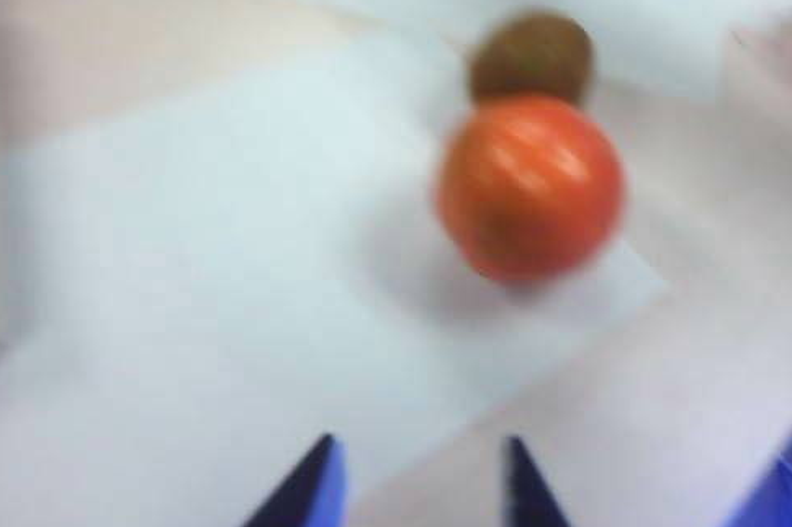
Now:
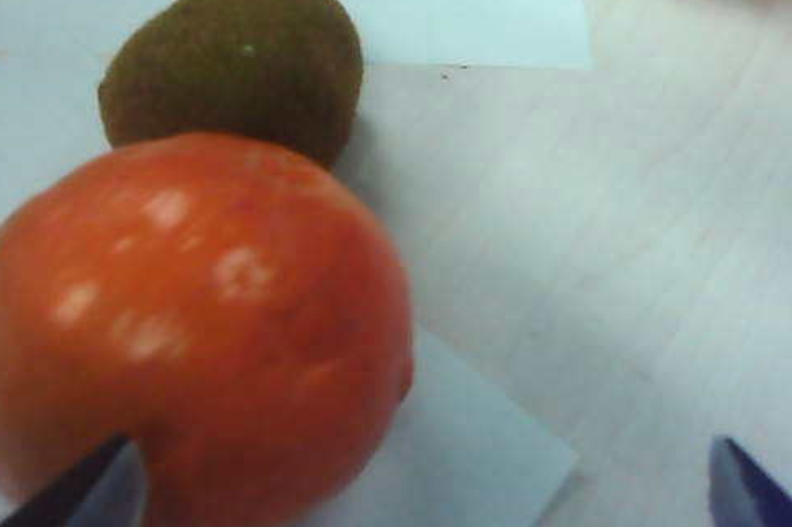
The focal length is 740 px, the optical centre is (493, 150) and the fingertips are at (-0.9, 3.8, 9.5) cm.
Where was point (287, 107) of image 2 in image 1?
[564, 88]
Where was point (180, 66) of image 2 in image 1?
[520, 57]
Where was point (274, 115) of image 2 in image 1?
[558, 90]
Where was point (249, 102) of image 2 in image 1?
[548, 81]
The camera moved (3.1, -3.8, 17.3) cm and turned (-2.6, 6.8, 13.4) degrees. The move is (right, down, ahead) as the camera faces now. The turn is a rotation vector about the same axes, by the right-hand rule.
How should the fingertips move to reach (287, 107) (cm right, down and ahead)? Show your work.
Match in image 1: (564, 88)
Lens distortion: small
With the camera's turn undone = (564, 88) rotated by (2.6, -6.8, -13.4) degrees = (457, 50)
Shift in x = 457 - 287 = 170 px
Pixels from centre = 457 - 493 = -36 px
Depth = (focal length * move right - pixels from centre * move ahead) / shift = (740 * 3.1 - (-36) * 17.3) / 170 = (2294 - (-622.8)) / 170 = 2916.8 / 170 = 17.2 cm
Right of the camera = (x - centre x) * depth / focal length = (287 - 493) * 17.2 / 740 = -4.8 cm
Down from the camera = (y - centre y) * depth / focal length = (107 - 150) * 17.2 / 740 = -1.0 cm
Offset = (right, down, depth) - fingertips = (-4.8, -1.0, 17.2) - (-0.9, 3.8, 9.5) = (-3.9, -4.8, 7.7) cm
Between the fingers? no
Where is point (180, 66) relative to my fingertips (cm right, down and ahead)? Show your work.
Match in image 1: (520, 57)
Lens distortion: small
With the camera's turn undone = (520, 57) rotated by (2.6, -6.8, -13.4) degrees = (406, 29)
Shift in x = 406 - 180 = 226 px
Pixels from centre = 406 - 493 = -87 px
Depth = (focal length * move right - pixels from centre * move ahead) / shift = (740 * 3.1 - (-87) * 17.3) / 226 = (2294 - (-1505.1)) / 226 = 3799.1 / 226 = 16.8 cm
Right of the camera = (x - centre x) * depth / focal length = (180 - 493) * 16.8 / 740 = -7.1 cm
Down from the camera = (y - centre y) * depth / focal length = (66 - 150) * 16.8 / 740 = -1.9 cm
Offset = (right, down, depth) - fingertips = (-7.1, -1.9, 16.8) - (-0.9, 3.8, 9.5) = (-6.2, -5.7, 7.3) cm
Between the fingers? no
